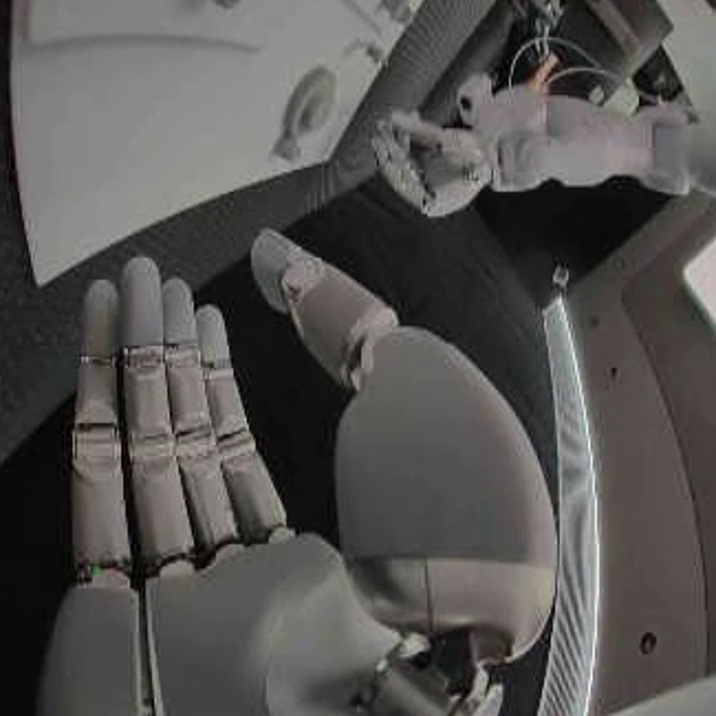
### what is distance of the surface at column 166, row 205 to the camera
16.6cm

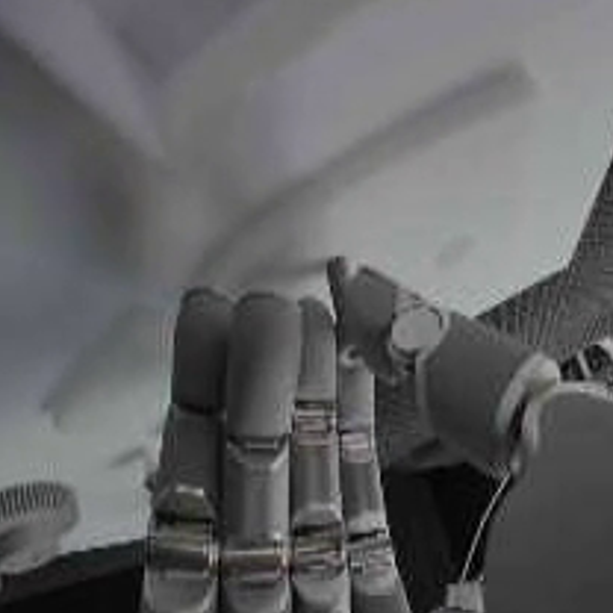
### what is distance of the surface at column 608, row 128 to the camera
12.3cm

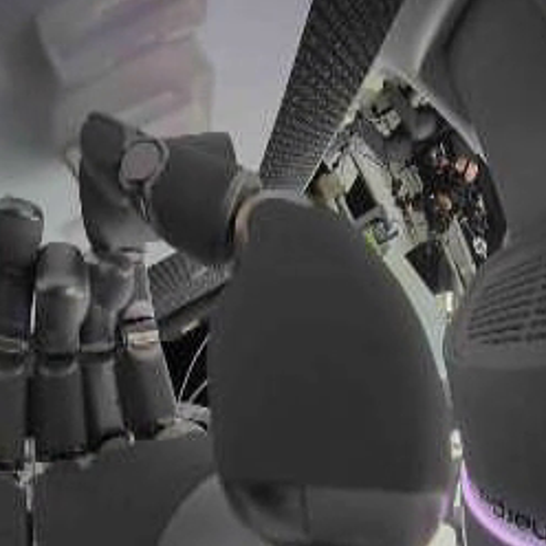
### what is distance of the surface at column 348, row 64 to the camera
21.8cm

